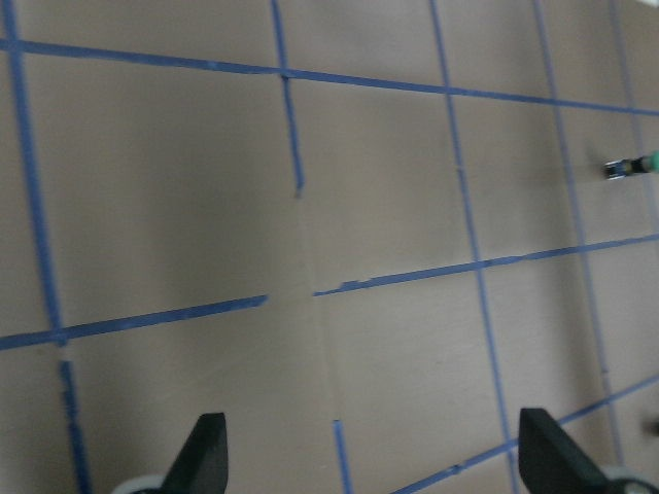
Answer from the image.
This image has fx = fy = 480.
From this vantage point, how far off is the point at column 372, row 324, in centimeters? 54.3
From this vantage point, how far off is the point at column 279, row 326, in centimeters? 48.6
From this vantage point, how far off is the point at column 9, row 398, in centimeters? 36.9
From this vantage point, how far off is the point at column 242, row 266, in centimeters? 47.3
From this vantage point, how far off is the point at column 229, row 410, in centimeters? 45.3
From this vantage point, how far off is the point at column 475, row 73, in centimeters? 66.6
